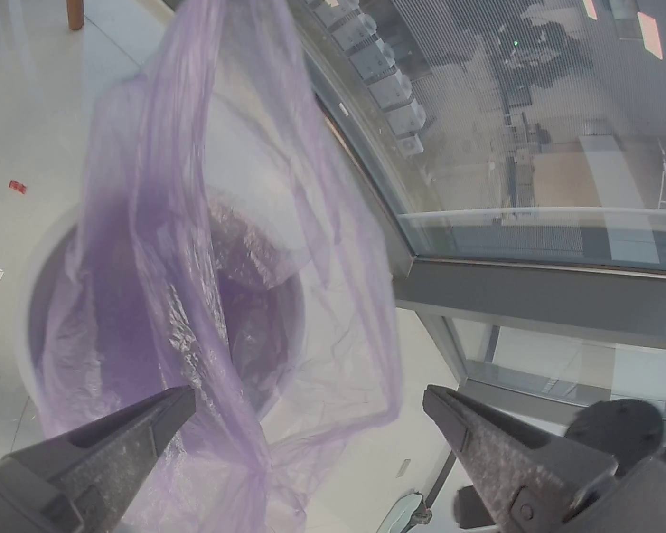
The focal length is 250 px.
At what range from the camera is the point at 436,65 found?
323 mm

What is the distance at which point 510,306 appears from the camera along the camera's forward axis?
536 millimetres

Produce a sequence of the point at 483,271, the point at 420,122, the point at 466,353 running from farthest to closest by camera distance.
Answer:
1. the point at 466,353
2. the point at 483,271
3. the point at 420,122

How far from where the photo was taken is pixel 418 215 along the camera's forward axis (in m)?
0.639

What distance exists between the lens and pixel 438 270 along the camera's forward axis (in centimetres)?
71.5

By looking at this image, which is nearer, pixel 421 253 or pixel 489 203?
pixel 489 203

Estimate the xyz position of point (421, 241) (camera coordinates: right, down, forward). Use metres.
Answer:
(0.263, -0.073, 0.715)

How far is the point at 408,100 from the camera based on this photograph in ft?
1.304

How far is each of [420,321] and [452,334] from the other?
1.144ft

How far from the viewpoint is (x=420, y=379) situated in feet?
3.636

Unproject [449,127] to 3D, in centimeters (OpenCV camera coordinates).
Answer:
(22.2, -25.6, 40.7)

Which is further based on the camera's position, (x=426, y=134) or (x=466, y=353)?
(x=466, y=353)

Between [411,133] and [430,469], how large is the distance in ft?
7.999

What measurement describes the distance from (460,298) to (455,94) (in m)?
0.483

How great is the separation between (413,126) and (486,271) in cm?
42.5

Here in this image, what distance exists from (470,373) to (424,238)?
1530 mm

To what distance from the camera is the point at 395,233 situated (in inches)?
27.29

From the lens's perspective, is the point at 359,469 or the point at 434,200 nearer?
the point at 434,200

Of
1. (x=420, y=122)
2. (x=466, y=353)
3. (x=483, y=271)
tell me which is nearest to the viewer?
(x=420, y=122)

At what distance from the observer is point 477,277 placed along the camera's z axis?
63.1 cm

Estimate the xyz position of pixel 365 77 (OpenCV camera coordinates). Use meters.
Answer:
(0.069, -0.345, 0.388)

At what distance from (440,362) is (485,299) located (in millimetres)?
878

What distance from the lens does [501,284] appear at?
1.901 feet
